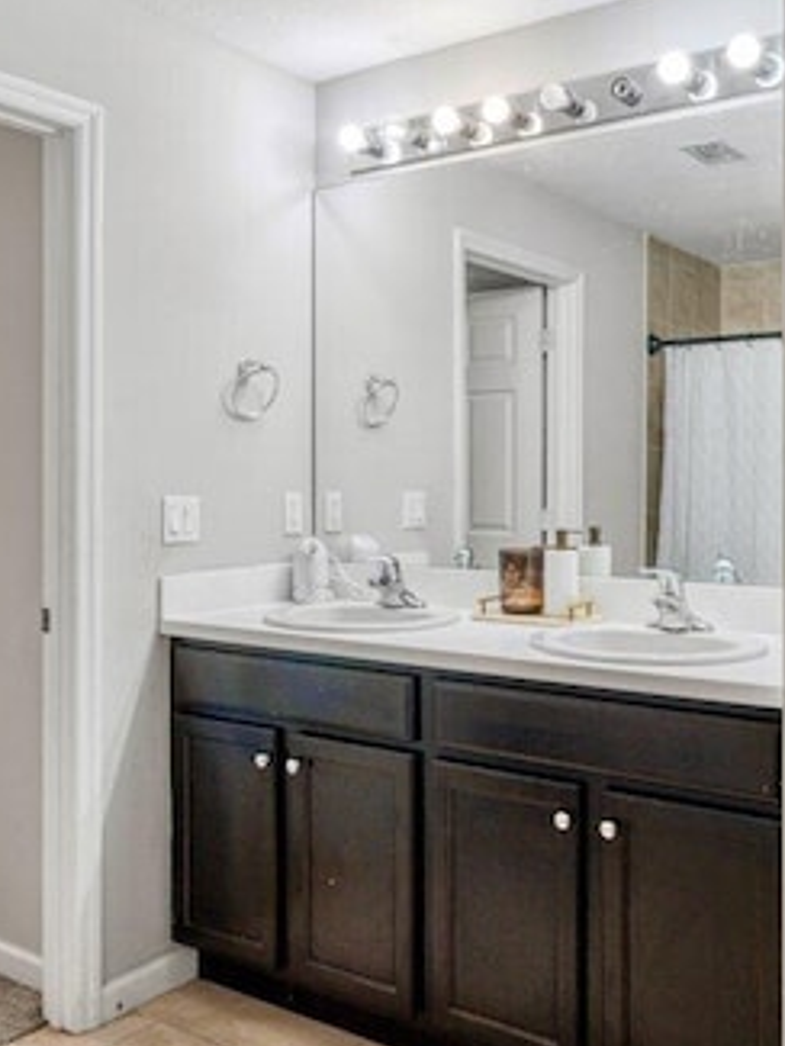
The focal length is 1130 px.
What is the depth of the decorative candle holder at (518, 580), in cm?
290.0
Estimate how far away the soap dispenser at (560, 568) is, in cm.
281.4
